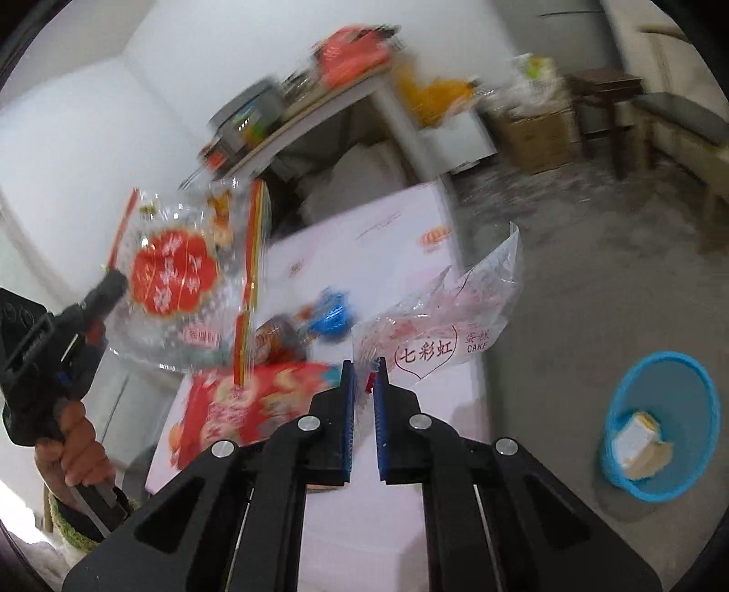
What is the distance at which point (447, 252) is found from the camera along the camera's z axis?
0.337m

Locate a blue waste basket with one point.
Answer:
(711, 410)

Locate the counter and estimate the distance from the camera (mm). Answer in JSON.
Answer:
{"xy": [410, 214], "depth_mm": 443}

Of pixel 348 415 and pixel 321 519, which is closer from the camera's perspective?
pixel 348 415

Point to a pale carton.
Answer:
(640, 440)

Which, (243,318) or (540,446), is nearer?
(243,318)

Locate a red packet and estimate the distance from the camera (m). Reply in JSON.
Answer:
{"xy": [242, 405], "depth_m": 0.257}

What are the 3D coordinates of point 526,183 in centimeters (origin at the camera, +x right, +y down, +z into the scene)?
(77.0, -55.1, 105.9)

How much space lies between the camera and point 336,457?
0.063 m

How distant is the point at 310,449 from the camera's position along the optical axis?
0.066 m

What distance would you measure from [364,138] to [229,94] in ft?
4.212

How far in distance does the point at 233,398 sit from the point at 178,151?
7.961ft

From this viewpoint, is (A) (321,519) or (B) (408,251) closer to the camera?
(A) (321,519)

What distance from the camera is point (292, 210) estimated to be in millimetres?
1273

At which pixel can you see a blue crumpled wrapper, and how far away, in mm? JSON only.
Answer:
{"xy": [333, 314], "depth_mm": 330}

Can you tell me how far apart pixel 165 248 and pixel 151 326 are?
58 millimetres

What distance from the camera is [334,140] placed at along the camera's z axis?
1.540m

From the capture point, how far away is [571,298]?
645 millimetres

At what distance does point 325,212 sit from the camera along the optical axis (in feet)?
4.102

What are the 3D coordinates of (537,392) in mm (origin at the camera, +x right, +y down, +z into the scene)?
(433, 222, 561)

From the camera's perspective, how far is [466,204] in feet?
3.952

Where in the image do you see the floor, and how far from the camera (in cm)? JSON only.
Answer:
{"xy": [592, 273], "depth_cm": 63.3}

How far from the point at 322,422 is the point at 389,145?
1381mm
